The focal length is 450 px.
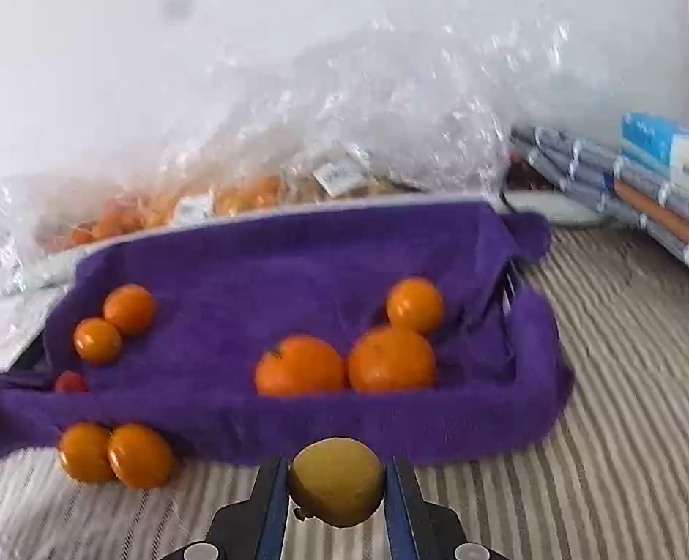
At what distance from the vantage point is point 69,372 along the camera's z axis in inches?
9.85

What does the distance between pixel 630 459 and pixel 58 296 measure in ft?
1.673

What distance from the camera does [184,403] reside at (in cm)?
19.1

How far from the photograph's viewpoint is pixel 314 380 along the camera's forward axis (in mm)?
194

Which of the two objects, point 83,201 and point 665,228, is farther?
point 83,201

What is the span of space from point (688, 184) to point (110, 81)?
631 mm

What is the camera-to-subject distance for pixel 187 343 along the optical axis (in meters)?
0.286

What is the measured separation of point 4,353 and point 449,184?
434 millimetres

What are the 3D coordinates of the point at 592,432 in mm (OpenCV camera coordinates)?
(118, 67, 181)

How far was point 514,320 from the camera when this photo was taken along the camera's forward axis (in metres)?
0.224

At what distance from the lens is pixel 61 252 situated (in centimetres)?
42.2

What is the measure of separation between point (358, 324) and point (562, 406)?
0.411ft

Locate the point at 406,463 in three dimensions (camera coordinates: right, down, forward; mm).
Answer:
(16, 46, 106)

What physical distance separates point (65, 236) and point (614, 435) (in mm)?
520

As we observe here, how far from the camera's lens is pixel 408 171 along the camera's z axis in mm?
384

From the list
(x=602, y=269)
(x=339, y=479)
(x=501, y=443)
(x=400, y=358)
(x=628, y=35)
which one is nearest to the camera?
(x=339, y=479)

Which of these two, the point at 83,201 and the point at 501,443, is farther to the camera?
the point at 83,201

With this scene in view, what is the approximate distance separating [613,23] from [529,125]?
258mm

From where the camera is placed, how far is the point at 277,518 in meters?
0.088

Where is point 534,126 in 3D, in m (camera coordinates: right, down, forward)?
(0.161, -0.137, 0.348)

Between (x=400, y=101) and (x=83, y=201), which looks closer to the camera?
(x=400, y=101)

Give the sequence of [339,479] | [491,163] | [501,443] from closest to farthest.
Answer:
1. [339,479]
2. [501,443]
3. [491,163]

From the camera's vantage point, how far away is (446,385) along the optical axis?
212mm
